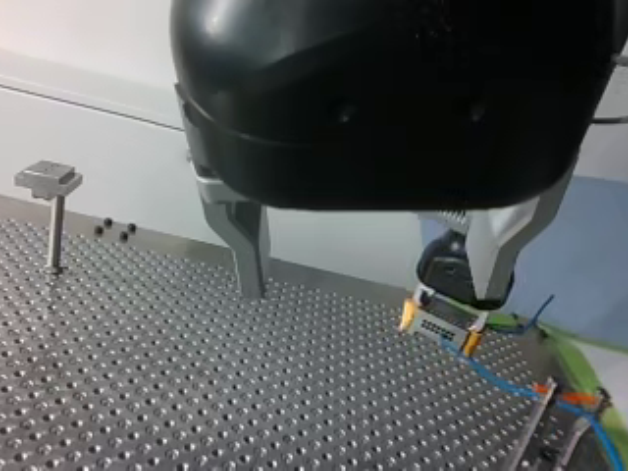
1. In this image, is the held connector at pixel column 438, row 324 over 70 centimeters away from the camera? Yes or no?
No.
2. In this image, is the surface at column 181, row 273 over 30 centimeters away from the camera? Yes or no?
Yes.
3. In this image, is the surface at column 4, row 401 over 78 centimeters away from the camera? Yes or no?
No.
